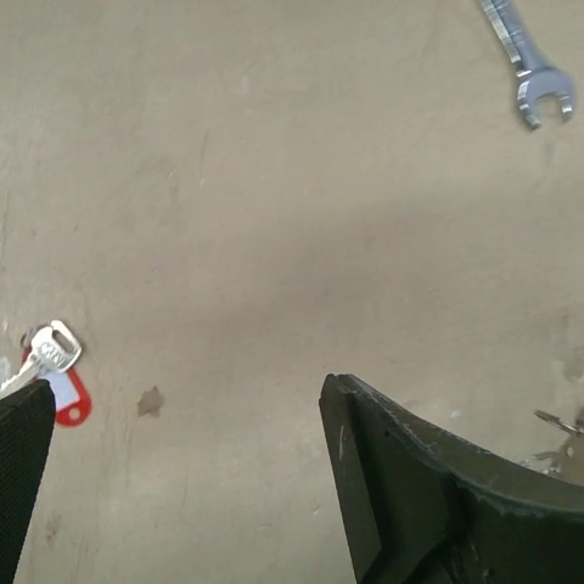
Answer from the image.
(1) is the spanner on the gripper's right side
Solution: Yes.
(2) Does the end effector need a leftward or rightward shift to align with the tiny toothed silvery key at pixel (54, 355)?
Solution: Left.
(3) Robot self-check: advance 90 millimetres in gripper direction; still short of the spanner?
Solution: Yes.
